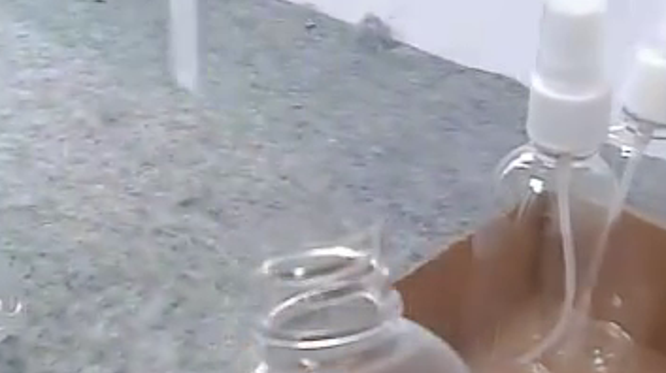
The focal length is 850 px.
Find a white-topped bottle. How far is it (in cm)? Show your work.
Pixel: (553, 189)
Edges: (494, 190), (608, 219)
Apparent size = sqrt((608 - 494)^2 + (219 - 190)^2) = 118 px
Actual size ≈ 3.6 cm
Distance = focal length * actual size / apparent size = 850 * 3.6 / 118 = 25.9 cm
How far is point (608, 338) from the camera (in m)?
0.320
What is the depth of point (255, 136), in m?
0.464
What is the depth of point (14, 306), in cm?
33.4
